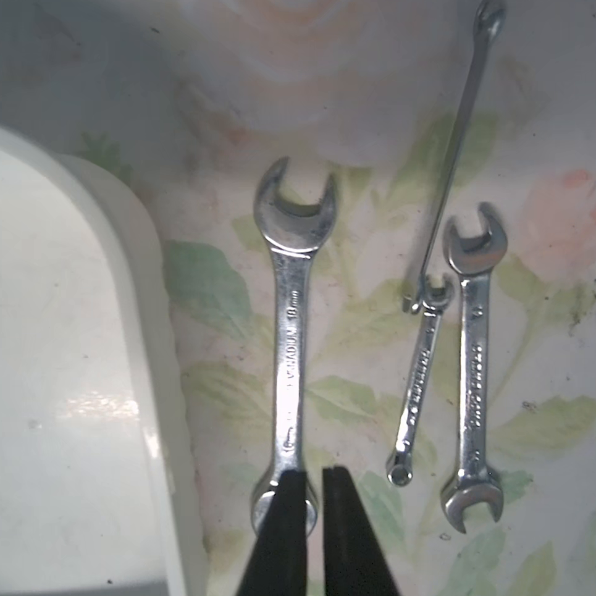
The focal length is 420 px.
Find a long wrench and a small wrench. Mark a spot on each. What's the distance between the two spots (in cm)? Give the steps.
Long wrench: pixel (490, 16), depth ≈ 17.1 cm
Small wrench: pixel (436, 299), depth ≈ 19.3 cm
Offset across the image ≈ 11.2 cm
Depth offset = 19.3 - 17.1 = 2.2 cm
Total distance = sqrt(offset across the image^2 + depth offset^2) = sqrt(11.2^2 + 2.2^2) = 11.4 cm
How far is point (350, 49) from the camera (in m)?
0.171
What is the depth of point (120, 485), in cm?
20.3
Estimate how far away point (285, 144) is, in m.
0.177
